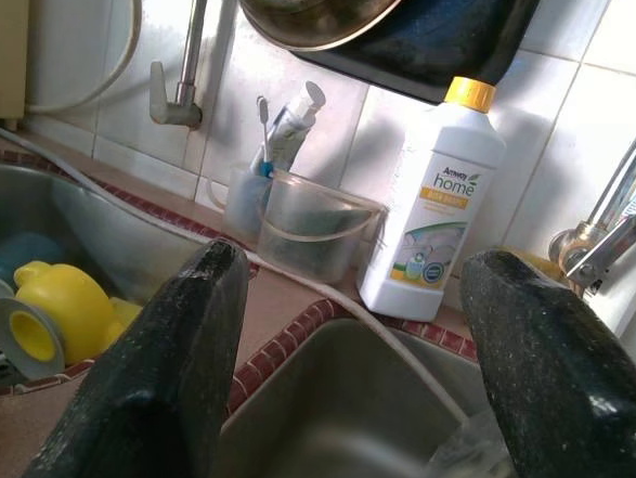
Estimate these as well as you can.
The point at (x=83, y=116) lies at roughly 0.639 metres from the camera.
By my estimate, the point at (x=485, y=307) is 0.091 metres from the camera.
The estimated depth of the point at (x=98, y=115) from the camera is 0.630 metres.
The camera's distance to the point at (x=74, y=27) comes out to 0.614 metres.
The point at (x=79, y=335) lies at roughly 0.430 metres from the camera.
